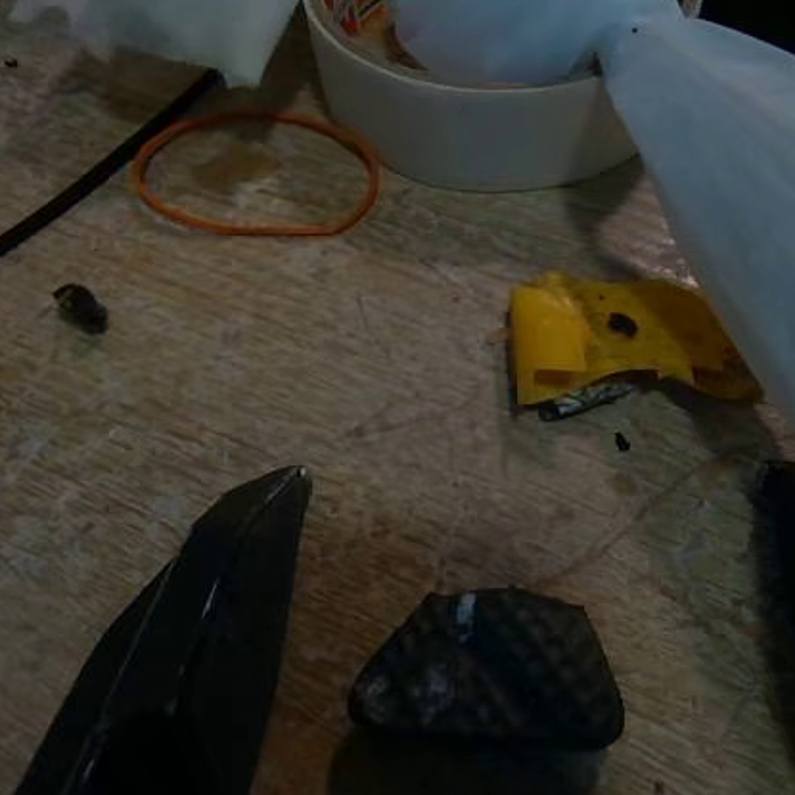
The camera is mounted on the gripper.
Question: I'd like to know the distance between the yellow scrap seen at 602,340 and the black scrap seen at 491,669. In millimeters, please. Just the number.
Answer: 53

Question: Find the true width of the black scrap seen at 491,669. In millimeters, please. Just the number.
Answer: 18

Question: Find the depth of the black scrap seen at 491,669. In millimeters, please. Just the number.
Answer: 91

